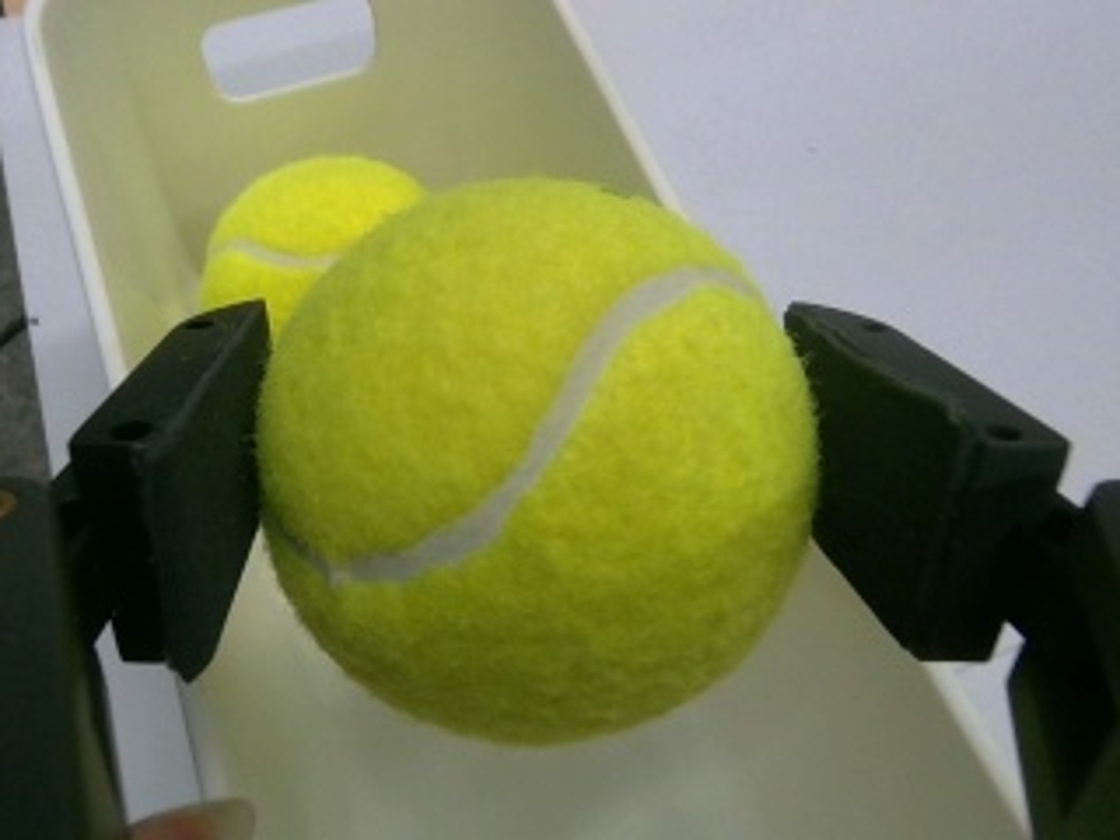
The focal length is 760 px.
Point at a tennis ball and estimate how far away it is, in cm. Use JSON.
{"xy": [540, 425], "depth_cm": 7.5}
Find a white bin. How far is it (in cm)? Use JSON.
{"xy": [505, 99], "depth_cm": 17.3}
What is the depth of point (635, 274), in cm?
8.0
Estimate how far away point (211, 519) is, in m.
0.085
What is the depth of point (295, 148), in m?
0.199
